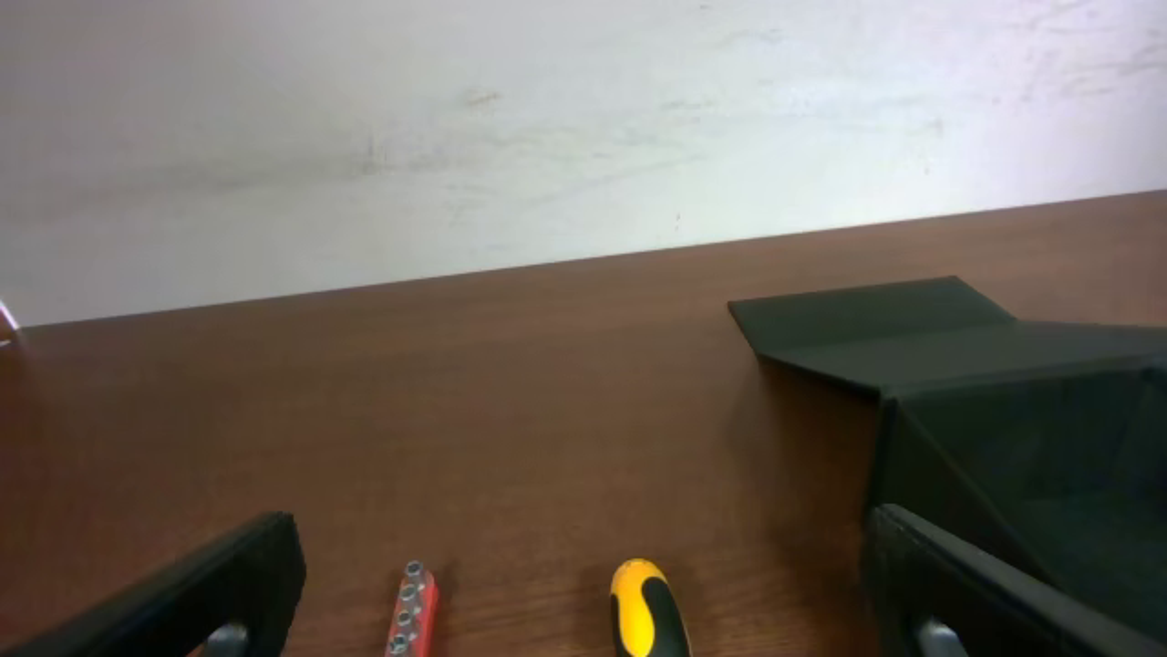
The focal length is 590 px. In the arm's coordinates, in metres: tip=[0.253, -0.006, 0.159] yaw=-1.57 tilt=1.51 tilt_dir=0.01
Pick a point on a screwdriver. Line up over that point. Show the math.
Screwdriver: at (659, 614)
Going straight down, the gripper lands: below the image
Gap right in the image ≈ 0.018 m
Gap up in the image ≈ 0.086 m
Image right, in the arm's axes = (cos(yaw), sin(yaw)) = (cos(-1.57), sin(-1.57)) = (0.001, -1.000)
Image up, in the arm's axes = (-sin(yaw), cos(yaw)) = (1.000, 0.001)
Move = gap right * image right + gap up * image up = 0.018 * (0.001, -1.000) + 0.086 * (1.000, 0.001) = (0.086, -0.018) m
Target = tip + move = (0.253, -0.006) + (0.086, -0.018) = (0.339, -0.024) m
Distance to move = sqrt(0.086^2 + (-0.018)^2) = 0.088 m
Lined up already (within 0.02 m)? 0.088 >= 0.02, so no
